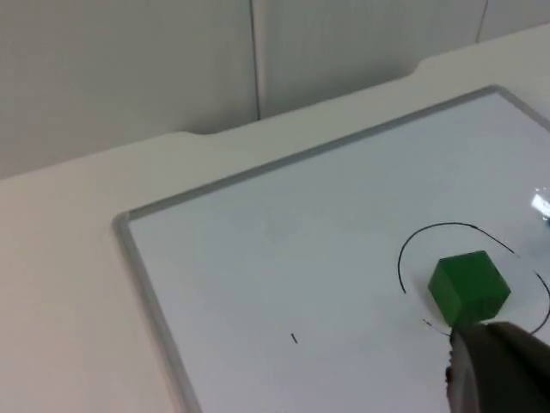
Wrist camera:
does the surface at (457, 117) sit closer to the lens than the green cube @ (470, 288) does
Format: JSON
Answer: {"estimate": false}
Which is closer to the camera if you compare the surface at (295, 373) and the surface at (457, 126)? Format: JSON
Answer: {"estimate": "surface at (295, 373)"}
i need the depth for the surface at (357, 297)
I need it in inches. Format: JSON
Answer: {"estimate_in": 21.6}
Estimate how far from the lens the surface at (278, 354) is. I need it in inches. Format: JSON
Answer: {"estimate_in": 20.0}
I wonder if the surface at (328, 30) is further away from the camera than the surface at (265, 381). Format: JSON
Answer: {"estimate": true}
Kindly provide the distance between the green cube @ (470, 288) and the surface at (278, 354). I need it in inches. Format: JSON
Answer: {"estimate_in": 7.5}
